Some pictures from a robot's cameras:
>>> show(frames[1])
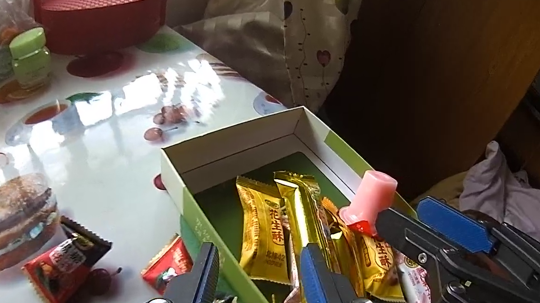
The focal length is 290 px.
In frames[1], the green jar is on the left.
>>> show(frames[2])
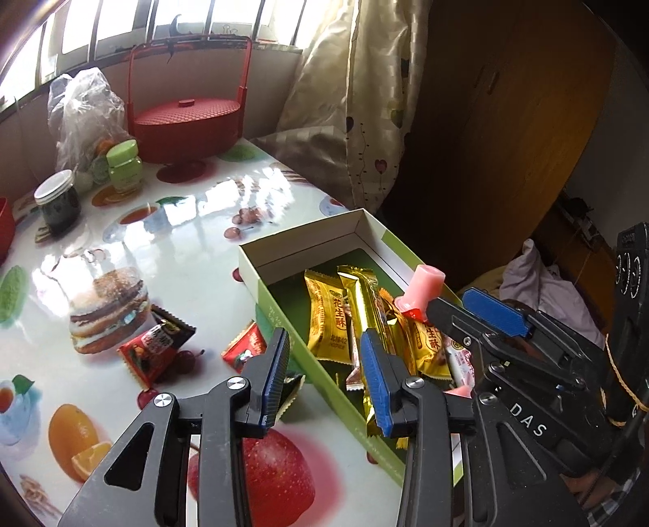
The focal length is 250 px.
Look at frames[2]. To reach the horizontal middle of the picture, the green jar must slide right.
